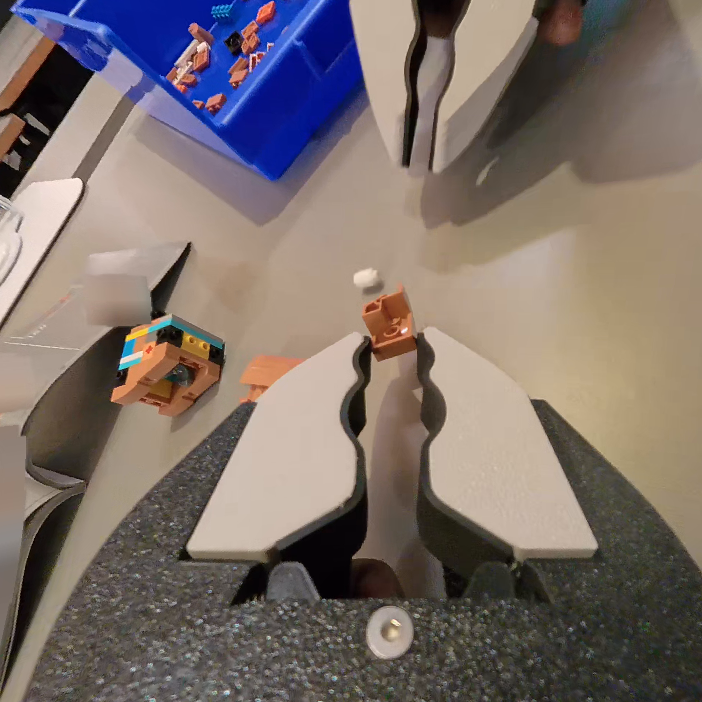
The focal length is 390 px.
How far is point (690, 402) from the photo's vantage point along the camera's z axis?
107mm

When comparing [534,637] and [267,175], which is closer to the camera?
[534,637]

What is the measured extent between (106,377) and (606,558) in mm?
294

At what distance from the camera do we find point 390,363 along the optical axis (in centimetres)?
16.8

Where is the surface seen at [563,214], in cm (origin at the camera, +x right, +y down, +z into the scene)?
(8.7, -5.5, 15.2)

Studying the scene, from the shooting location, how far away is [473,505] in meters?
0.07

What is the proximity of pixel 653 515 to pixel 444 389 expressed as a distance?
0.05 meters

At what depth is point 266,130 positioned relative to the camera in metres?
0.23

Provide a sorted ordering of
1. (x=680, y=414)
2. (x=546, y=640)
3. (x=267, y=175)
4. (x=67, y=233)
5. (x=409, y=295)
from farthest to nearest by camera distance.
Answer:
(x=67, y=233), (x=267, y=175), (x=409, y=295), (x=680, y=414), (x=546, y=640)

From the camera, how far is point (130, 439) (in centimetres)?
23.8

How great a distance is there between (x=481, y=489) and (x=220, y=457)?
52 mm

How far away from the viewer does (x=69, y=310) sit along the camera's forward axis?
30.0cm

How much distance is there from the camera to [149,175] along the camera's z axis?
369 millimetres

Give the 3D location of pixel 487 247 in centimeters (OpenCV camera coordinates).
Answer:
(6.0, -4.4, 16.5)

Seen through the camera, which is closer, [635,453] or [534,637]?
[534,637]

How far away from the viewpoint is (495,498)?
68 millimetres

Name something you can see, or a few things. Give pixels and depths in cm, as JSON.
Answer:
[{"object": "brown bracket brick", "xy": [390, 324], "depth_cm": 14.7}]

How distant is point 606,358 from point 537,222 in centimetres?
6.5
